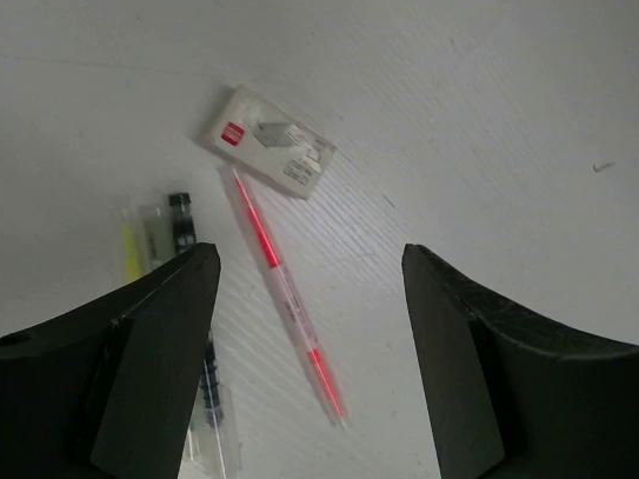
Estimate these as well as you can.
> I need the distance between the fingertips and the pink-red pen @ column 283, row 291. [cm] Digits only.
8.8
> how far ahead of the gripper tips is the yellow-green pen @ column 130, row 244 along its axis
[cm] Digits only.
3.1
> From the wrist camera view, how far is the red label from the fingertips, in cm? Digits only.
7.9
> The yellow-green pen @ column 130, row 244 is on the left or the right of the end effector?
left
